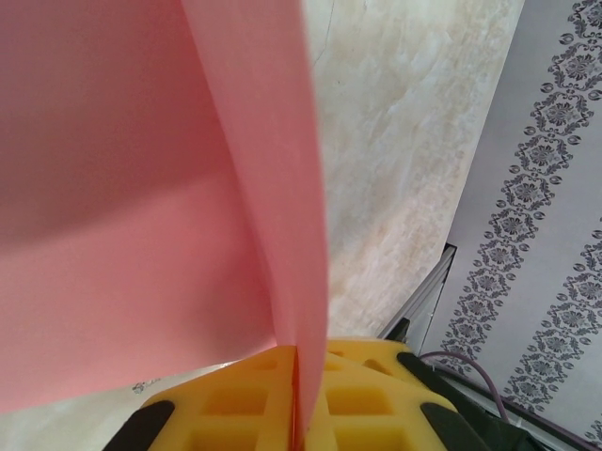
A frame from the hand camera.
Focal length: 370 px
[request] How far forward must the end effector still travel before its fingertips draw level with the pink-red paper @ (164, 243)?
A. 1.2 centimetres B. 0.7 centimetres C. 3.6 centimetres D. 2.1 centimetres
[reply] C.
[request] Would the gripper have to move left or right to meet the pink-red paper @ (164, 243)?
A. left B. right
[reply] A.
